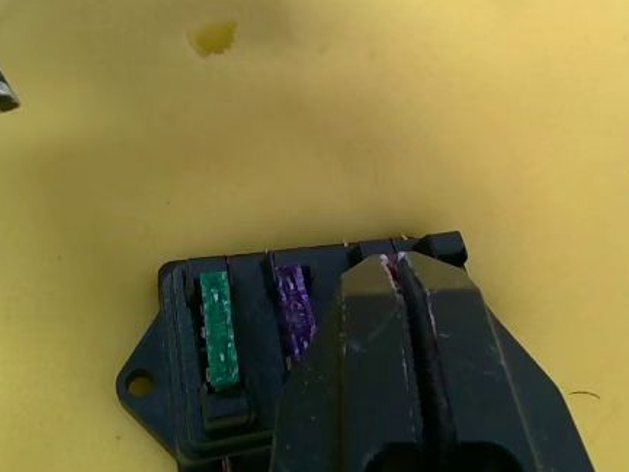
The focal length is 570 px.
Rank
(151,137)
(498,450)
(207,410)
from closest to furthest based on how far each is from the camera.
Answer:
(498,450)
(207,410)
(151,137)

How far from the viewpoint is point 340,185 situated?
5.17 inches

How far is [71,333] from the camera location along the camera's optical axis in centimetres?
11.3

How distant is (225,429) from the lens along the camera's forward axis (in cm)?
10.3

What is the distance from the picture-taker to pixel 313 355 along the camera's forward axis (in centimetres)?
6.8

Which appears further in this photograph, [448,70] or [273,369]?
[448,70]

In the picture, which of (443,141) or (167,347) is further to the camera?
(443,141)

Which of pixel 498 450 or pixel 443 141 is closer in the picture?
pixel 498 450

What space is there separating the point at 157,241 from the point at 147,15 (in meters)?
0.064

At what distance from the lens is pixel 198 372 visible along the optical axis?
4.24 inches

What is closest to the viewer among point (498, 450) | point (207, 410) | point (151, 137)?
point (498, 450)

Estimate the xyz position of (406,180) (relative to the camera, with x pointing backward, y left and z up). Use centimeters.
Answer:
(-13.3, -2.1, 1.3)

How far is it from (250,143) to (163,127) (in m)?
0.021

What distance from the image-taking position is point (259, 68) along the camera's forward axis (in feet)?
0.471

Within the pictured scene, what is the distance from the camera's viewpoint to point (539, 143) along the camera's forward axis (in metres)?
0.138

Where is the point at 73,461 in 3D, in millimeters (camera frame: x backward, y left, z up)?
(-105, 43, -41)

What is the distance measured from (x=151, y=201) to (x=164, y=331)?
0.099ft

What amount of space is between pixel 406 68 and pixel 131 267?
8.3 cm

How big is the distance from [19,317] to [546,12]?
0.151 metres

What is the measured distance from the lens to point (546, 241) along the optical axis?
0.127 m

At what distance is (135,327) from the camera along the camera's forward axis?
4.52 inches

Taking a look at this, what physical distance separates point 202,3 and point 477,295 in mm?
115

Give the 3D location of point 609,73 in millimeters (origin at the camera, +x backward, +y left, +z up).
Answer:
(-148, -79, 44)
